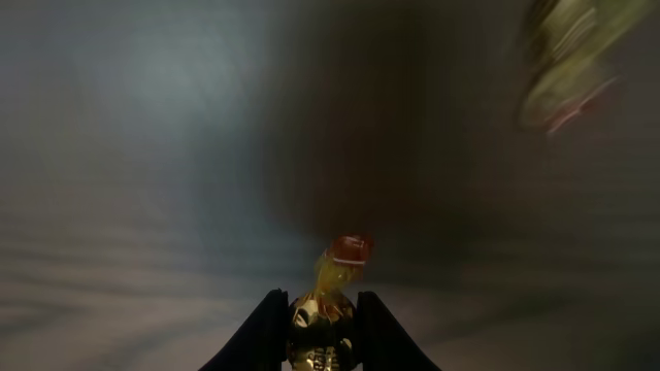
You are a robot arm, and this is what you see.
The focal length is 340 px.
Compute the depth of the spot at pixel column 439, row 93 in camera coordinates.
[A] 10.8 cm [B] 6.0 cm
A
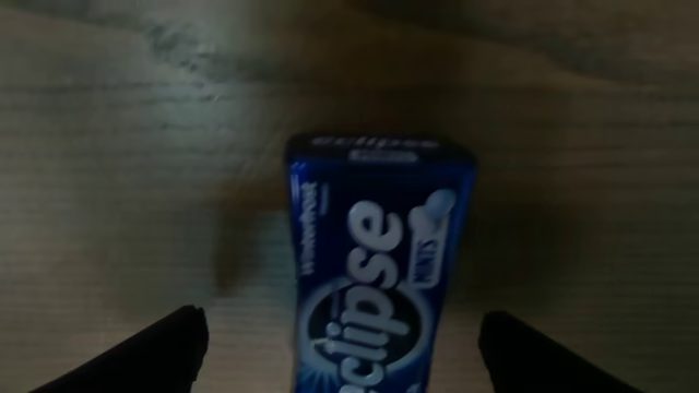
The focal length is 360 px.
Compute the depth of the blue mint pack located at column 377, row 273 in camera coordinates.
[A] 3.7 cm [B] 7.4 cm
B
